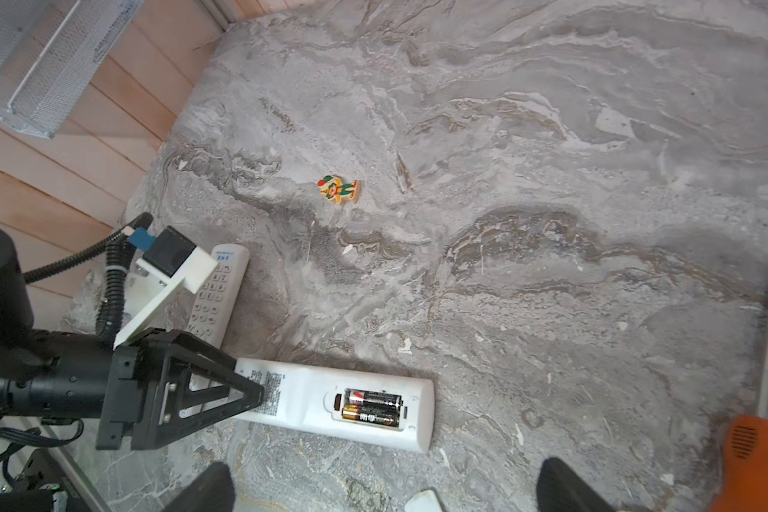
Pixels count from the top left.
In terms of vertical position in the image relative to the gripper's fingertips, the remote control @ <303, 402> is further up.
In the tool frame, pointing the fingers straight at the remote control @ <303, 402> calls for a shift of 6.3 centimeters left and 11.9 centimeters down.
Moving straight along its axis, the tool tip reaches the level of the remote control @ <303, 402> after 15.1 centimeters.
